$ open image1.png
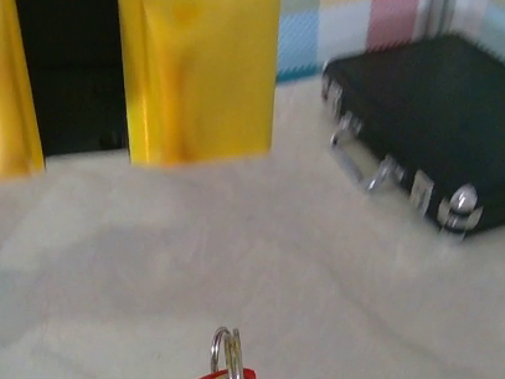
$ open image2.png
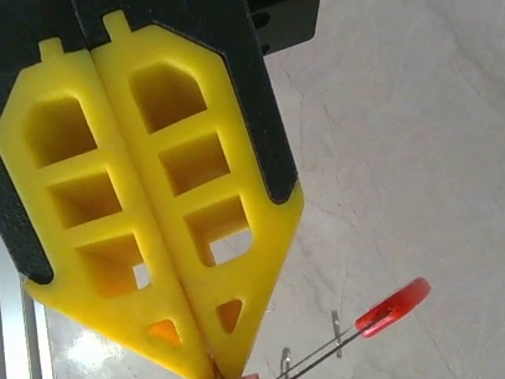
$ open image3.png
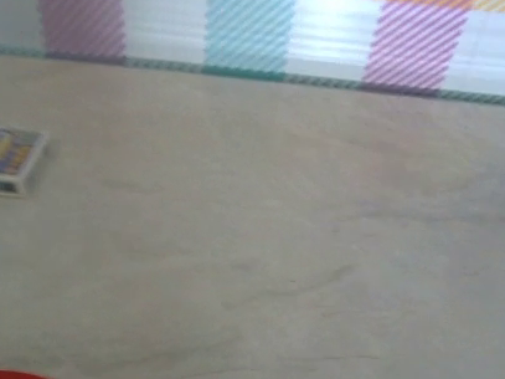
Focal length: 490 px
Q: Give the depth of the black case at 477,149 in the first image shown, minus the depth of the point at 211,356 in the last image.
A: 219mm.
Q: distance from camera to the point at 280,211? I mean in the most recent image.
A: 367mm.
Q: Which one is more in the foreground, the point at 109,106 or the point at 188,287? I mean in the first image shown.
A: The point at 109,106.
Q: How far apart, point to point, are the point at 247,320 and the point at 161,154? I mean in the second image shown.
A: 32mm.
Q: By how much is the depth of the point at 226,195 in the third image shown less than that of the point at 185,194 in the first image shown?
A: 186mm.
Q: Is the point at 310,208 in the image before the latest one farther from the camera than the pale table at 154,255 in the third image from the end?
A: No.
